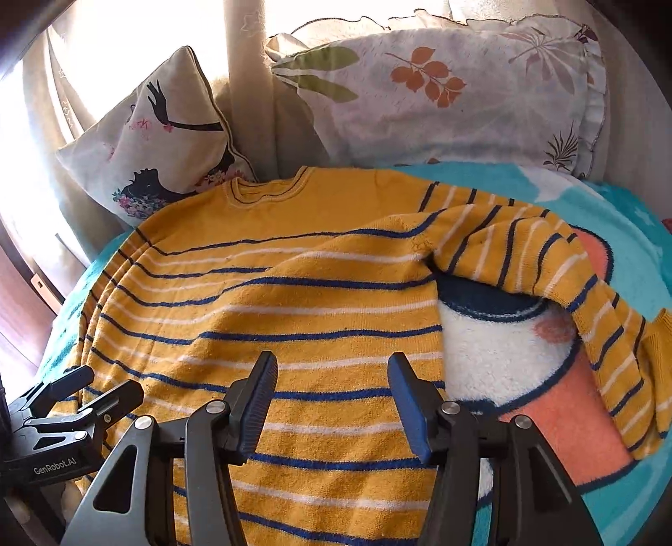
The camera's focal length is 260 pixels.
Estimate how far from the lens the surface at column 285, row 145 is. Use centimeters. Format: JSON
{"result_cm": 37.0}
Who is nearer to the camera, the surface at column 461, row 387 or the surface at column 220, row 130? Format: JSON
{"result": "surface at column 461, row 387"}
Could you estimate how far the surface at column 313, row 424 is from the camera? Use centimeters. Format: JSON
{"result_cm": 13.1}
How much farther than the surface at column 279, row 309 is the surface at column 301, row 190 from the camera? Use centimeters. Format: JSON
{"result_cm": 12.5}
